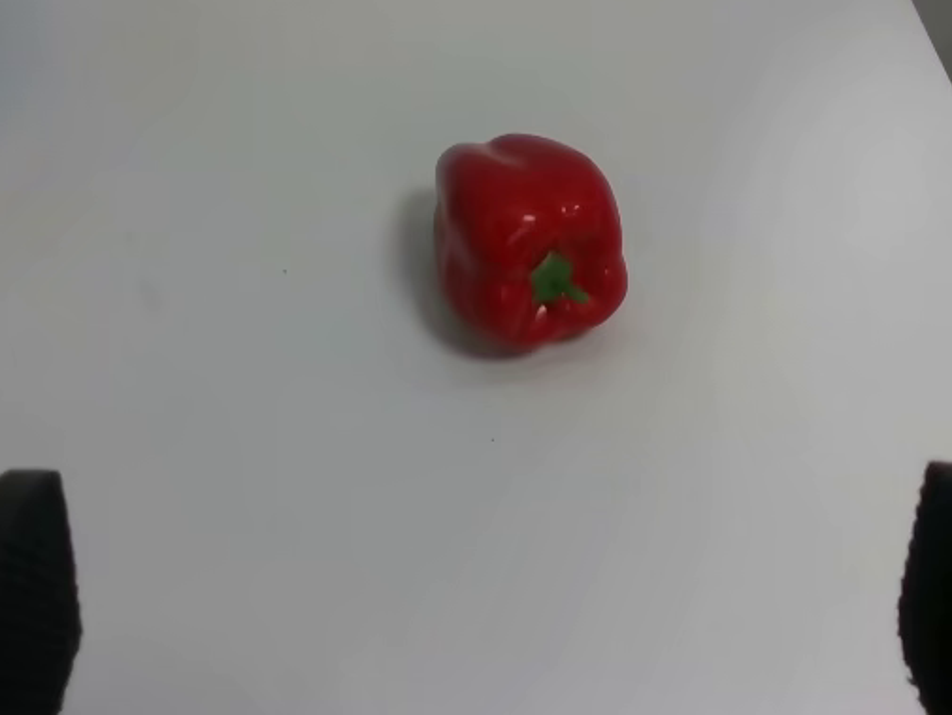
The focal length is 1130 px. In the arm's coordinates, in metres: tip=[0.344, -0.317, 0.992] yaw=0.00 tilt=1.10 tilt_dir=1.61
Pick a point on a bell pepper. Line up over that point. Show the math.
Bell pepper: pixel (528, 240)
Spot straight below the gripper: below the image
Offset right in the image ≈ 0.003 m
Offset up in the image ≈ 0.226 m
Image right, in the arm's axes = (cos(yaw), sin(yaw)) = (cos(0.00), sin(0.00)) = (1.000, 0.000)
Image up, in the arm's axes = (-sin(yaw), cos(yaw)) = (0.000, 1.000)
Move = offset right · image right + offset up · image up = 0.003 · (1.000, 0.000) + 0.226 · (0.000, 1.000) = (0.003, 0.226) m
Target = tip + move = (0.344, -0.317) + (0.003, 0.226) = (0.347, -0.091) m
Length of the move = √(0.003² + 0.226²) = 0.226 m
Already lined up (within 0.02 m)? 0.226 ≥ 0.02, so no
